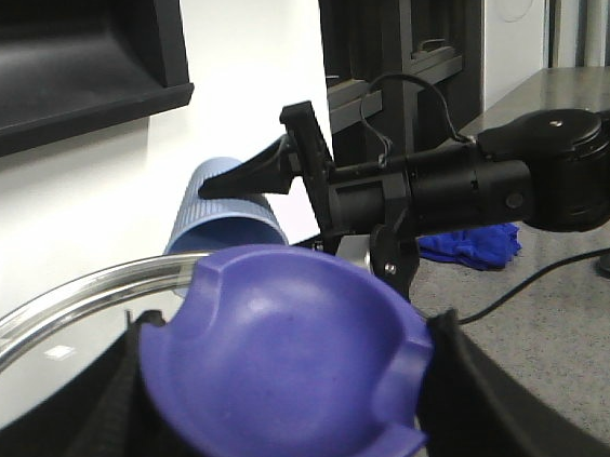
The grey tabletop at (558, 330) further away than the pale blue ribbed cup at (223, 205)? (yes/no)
Yes

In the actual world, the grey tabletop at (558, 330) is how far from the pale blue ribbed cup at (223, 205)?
48.3 cm

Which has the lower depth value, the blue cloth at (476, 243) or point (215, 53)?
Point (215, 53)

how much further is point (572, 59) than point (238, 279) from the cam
219.5 cm

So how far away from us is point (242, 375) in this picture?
11.6 cm

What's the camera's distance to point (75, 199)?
54.0 cm

